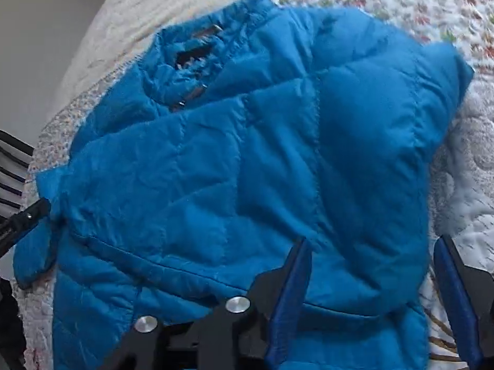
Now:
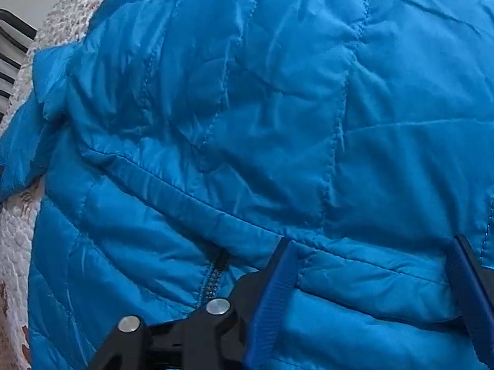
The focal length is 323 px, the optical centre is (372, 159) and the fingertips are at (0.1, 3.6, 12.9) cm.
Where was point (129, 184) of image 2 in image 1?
[106, 254]
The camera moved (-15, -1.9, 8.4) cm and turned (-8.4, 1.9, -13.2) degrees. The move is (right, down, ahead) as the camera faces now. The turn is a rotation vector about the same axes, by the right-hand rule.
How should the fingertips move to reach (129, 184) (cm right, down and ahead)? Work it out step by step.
Same point in image 1: (106, 254)
Lens distortion: too large to triangulate
Depth ≈ 14.4 cm
Right of the camera ≈ -13.7 cm
Down from the camera ≈ 1.4 cm
From the fingertips = (right, down, depth) - fingertips = (-13.7, 1.4, 14.4) - (0.1, 3.6, 12.9) = (-13.8, -2.2, 1.5) cm
Between the fingers? no
